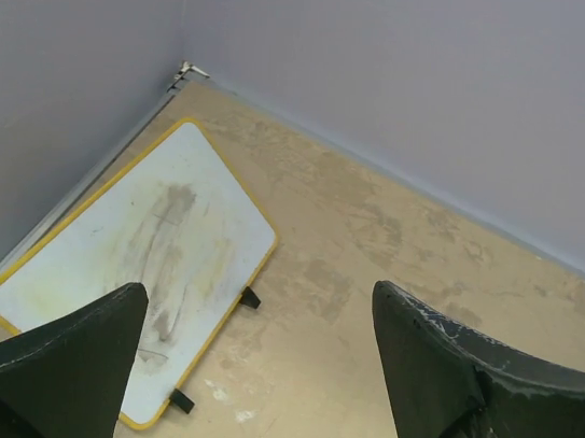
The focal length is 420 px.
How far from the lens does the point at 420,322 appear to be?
4.08 inches

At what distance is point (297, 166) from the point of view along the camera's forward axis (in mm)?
707

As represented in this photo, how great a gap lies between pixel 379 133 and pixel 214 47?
0.321 meters

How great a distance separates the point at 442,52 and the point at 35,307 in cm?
57.7

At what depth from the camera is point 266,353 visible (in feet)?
1.730

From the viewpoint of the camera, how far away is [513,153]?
65.4 cm

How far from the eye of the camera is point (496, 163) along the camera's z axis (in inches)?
26.70

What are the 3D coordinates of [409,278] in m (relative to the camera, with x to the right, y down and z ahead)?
(0.180, 0.091, 0.648)

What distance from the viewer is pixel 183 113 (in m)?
0.702

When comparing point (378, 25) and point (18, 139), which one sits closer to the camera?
point (18, 139)

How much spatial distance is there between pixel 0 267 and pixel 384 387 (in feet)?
1.696

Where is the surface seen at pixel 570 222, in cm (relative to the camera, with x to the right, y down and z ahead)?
(46.5, 0.6, 70.7)

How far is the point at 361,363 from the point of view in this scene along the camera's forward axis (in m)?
0.555

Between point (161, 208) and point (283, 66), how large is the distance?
14.17 inches

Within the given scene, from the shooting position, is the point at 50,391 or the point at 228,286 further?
the point at 228,286

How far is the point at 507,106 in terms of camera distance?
0.604 meters

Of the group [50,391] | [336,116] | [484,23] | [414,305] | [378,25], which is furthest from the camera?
[336,116]

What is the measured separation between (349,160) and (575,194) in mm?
361

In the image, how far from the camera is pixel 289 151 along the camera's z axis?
0.720 m

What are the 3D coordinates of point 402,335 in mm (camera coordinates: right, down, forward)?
(30, 32, 115)

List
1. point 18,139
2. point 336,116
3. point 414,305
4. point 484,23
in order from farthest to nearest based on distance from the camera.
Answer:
point 336,116 → point 484,23 → point 18,139 → point 414,305

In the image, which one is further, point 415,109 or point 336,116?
point 336,116

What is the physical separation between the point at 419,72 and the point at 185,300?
0.457m
